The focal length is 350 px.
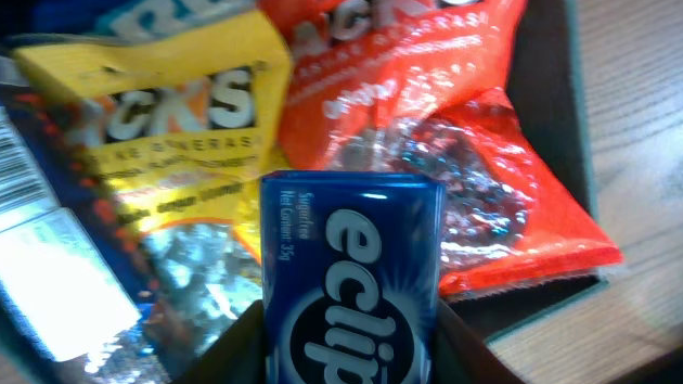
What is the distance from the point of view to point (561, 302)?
137 millimetres

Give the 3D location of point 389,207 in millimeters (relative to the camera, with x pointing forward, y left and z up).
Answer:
(69, -9, -3)

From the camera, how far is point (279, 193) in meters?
0.07

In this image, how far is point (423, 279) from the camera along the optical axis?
0.229 ft

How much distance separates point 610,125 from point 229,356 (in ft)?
0.81

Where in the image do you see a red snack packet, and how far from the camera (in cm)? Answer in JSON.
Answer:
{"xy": [428, 97], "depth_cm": 13.0}

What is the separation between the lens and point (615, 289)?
0.847ft

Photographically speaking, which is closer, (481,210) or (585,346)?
(481,210)

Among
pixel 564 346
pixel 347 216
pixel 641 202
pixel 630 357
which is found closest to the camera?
pixel 347 216

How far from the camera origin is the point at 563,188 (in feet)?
0.45

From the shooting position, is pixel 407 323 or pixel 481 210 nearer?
pixel 407 323

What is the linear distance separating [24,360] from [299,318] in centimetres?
10.0

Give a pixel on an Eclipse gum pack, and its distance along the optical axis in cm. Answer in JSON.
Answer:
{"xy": [351, 270], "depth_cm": 7.0}

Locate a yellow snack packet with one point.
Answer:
(158, 118)

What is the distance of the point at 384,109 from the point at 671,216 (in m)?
0.26

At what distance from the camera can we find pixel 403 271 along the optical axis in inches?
2.74

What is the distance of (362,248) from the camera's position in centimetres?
7.0

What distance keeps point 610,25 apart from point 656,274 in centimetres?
19.3

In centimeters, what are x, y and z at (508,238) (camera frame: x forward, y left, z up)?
(12.9, -6.2, -1.7)

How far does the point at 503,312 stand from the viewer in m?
0.14
